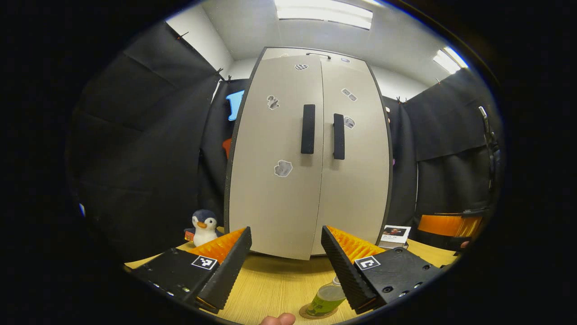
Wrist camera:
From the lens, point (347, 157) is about 0.362 metres away.
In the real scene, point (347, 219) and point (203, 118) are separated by 1.085 metres, point to point.
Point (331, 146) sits 0.360 metres from the camera.
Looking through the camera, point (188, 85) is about 0.636 metres away.
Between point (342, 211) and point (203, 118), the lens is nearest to point (342, 211).
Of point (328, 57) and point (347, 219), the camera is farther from point (328, 57).
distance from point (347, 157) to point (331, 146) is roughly 0.057 metres
